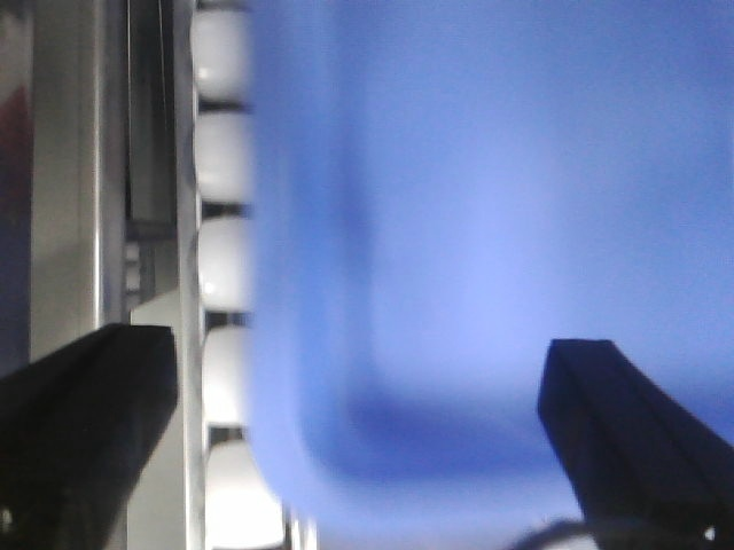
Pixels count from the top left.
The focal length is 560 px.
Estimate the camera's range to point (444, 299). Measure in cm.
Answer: Estimated at 22.5 centimetres.
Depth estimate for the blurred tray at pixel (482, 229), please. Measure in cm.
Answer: Looks like 22.8 centimetres.
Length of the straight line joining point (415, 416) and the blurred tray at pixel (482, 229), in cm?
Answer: 7.8 centimetres
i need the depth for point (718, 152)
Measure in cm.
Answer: Its depth is about 23.9 centimetres.
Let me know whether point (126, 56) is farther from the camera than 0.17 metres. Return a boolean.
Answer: true
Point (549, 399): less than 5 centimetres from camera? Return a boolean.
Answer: false
